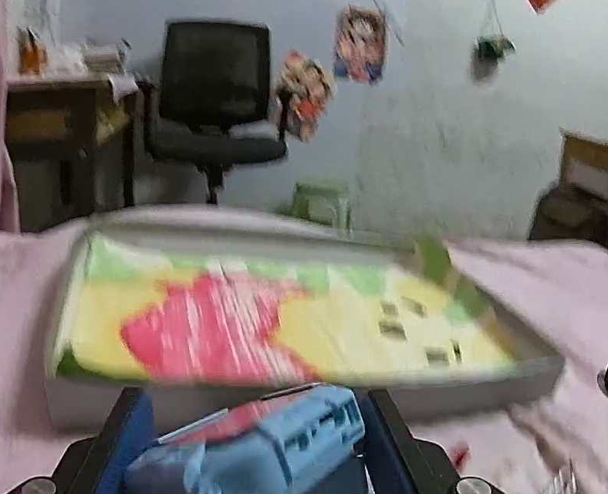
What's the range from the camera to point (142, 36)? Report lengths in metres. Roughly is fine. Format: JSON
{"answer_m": 1.87}
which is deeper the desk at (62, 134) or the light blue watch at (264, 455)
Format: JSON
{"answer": "desk"}
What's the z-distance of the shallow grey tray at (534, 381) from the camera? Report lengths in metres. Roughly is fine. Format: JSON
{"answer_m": 0.30}
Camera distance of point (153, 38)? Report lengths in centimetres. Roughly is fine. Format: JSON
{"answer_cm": 188}
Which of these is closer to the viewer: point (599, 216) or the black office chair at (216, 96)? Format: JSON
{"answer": "point (599, 216)"}
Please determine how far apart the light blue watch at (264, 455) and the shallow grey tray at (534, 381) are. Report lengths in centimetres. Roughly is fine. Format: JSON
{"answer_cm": 28}
